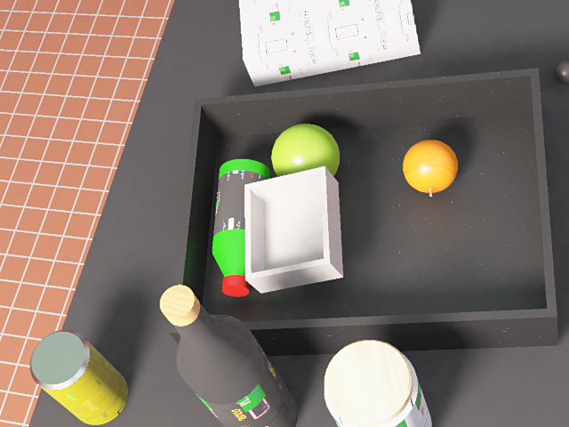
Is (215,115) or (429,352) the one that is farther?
(215,115)

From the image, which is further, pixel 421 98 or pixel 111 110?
pixel 111 110

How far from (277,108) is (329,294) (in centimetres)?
23.5

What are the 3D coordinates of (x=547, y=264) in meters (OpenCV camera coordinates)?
(0.264, 0.051, 1.098)

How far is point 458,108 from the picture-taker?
4.183 ft

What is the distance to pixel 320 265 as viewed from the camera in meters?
1.130

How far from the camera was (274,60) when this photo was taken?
1.340m

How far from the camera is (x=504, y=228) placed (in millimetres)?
1208

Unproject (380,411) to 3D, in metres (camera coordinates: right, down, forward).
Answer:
(0.087, 0.179, 0.990)

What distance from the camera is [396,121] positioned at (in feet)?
4.279

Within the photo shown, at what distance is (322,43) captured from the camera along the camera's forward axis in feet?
4.331

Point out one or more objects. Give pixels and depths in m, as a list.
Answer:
- jar (374, 388): 1.002 m

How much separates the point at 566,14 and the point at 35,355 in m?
0.744

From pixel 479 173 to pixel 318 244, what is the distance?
8.38 inches

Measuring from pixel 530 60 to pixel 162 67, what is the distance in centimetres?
47.3

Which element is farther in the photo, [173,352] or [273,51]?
[273,51]

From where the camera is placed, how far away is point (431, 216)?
123.6 cm

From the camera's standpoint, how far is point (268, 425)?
3.593 feet
